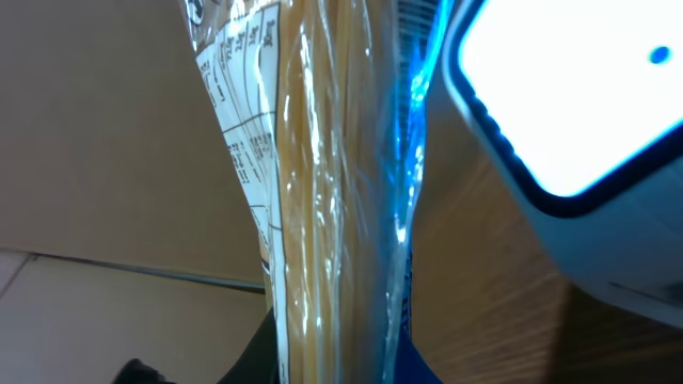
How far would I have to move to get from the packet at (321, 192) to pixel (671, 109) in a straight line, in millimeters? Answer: 84 mm
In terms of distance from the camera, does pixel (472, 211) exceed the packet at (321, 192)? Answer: yes
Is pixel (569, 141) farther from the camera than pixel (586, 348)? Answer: no
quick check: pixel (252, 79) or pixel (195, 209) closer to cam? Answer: pixel (252, 79)
